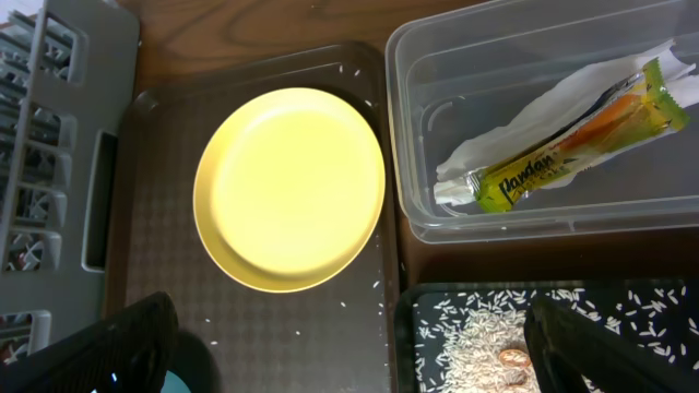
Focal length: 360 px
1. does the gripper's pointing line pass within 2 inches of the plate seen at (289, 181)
No
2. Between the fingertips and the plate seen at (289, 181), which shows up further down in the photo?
The fingertips
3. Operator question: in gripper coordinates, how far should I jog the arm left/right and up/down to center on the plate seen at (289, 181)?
2.1 inches to the left and 2.2 inches down
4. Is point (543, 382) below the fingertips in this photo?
Yes
